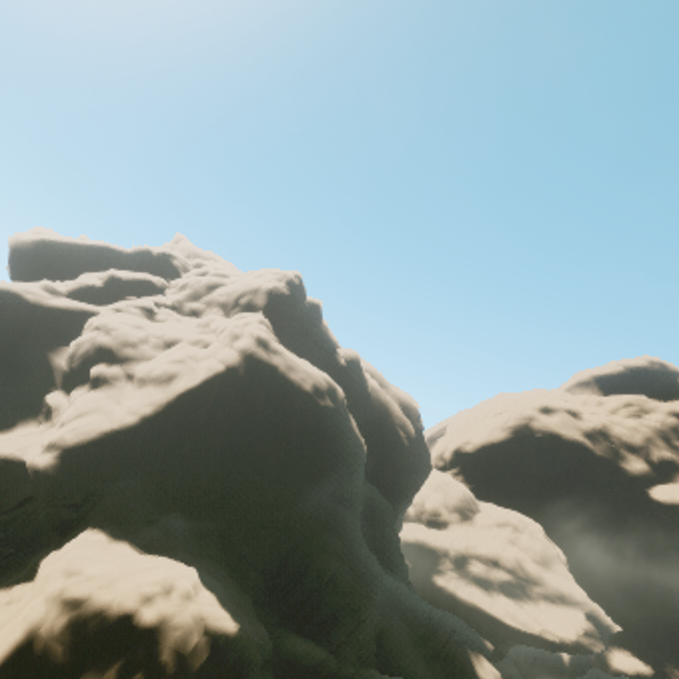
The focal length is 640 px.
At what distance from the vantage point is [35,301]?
4484 cm

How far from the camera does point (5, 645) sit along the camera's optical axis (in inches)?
880

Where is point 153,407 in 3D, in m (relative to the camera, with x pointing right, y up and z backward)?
(-11.21, -4.17, -37.07)

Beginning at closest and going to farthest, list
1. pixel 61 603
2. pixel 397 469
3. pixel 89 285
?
pixel 61 603 < pixel 89 285 < pixel 397 469

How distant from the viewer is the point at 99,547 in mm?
28328

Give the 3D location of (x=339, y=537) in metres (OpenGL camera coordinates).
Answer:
(-0.12, -13.44, -42.34)

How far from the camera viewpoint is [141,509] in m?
33.6

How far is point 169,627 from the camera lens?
24.8m

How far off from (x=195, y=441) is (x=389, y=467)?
2883 cm

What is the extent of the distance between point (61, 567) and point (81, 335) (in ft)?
75.1

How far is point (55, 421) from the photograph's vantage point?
119ft

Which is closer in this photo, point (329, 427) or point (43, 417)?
point (43, 417)

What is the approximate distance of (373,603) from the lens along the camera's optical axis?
4019 centimetres

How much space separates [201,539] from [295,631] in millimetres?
7397

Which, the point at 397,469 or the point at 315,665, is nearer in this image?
the point at 315,665

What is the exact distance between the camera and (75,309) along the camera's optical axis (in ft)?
155

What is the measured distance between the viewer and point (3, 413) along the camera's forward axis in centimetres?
3663

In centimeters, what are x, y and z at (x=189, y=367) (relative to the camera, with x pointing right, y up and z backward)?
(-991, -196, -4091)

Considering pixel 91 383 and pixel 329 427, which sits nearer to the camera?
pixel 91 383

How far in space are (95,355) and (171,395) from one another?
25.0ft

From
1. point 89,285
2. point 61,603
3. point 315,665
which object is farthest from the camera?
point 89,285

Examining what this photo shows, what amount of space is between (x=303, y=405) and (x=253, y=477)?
670 cm

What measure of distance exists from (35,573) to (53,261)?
139ft
